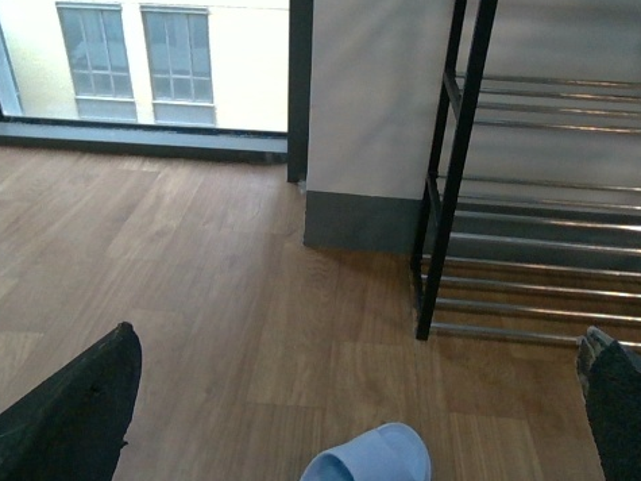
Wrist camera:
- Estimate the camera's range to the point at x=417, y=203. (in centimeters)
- Depth: 91.3 centimeters.
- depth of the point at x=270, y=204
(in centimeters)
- 112.6 centimeters.
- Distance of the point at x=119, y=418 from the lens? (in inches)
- Looks like 3.5 inches.
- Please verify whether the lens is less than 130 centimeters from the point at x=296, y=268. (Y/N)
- Y.
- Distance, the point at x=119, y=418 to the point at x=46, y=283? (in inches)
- Around 35.8 inches.
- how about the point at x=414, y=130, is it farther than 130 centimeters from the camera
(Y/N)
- N.
